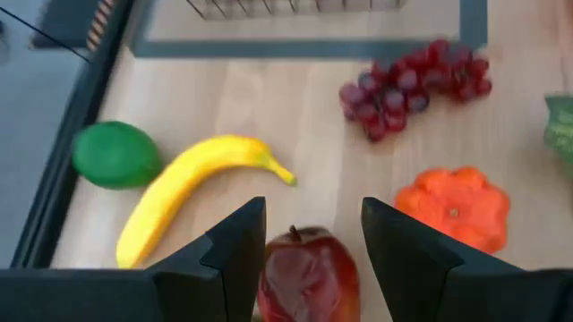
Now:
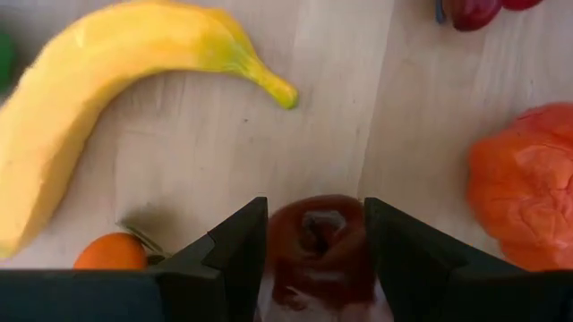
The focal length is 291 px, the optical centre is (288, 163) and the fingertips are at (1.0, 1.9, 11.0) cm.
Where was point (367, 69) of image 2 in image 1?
[333, 165]
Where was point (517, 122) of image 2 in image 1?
[411, 183]
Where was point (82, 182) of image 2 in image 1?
[174, 230]
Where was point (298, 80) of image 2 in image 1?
[297, 173]
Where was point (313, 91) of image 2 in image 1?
[305, 177]
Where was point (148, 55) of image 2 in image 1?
[223, 158]
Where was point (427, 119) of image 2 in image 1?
[368, 189]
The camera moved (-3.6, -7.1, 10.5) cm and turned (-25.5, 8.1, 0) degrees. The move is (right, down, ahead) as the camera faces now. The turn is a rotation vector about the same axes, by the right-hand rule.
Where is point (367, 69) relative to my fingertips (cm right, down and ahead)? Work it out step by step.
Same point in image 1: (333, 165)
Lens distortion: small
Corrected for the turn = (333, 165) rotated by (25.5, -8.1, 0) degrees = (293, 27)
Parallax in x = 293 − 367 = -74 px
Pixels from centre = 293 − 288 = 5 px
Depth = (focal length × move right − pixels from centre × move ahead) ÷ parallax = (291 × (-3.6) − 5 × 10.5) ÷ (-74) = (-1047.6 − 52.5) ÷ (-74) = -1100.1 ÷ (-74) = 14.9 cm
Right of the camera = (x − centre x) × depth ÷ focal length = (367 − 288) × 14.9 ÷ 291 = 4.0 cm
Down from the camera = (y − centre y) × depth ÷ focal length = (69 − 163) × 14.9 ÷ 291 = -4.8 cm
From the fingertips = (right, down, depth) − fingertips = (4.0, -4.8, 14.9) − (1.0, 1.9, 11.0) = (3.0, -6.7, 3.9) cm
Between the fingers? no
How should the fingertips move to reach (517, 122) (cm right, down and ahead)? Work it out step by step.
Same point in image 1: (411, 183)
Lens distortion: small
Corrected for the turn = (411, 183) rotated by (25.5, -8.1, 0) degrees = (371, 50)
Parallax in x = 371 − 517 = -146 px
Pixels from centre = 371 − 288 = 83 px
Depth = (focal length × move right − pixels from centre × move ahead) ÷ parallax = (291 × (-3.6) − 83 × 10.5) ÷ (-146) = (-1047.6 − 871.5) ÷ (-146) = -1919.1 ÷ (-146) = 13.1 cm
Right of the camera ≈ 10.5 cm
Down from the camera ≈ -1.9 cm
From the fingertips = (right, down, depth) − fingertips = (10.5, -1.9, 13.1) − (1.0, 1.9, 11.0) = (9.5, -3.8, 2.1) cm
Between the fingers? no
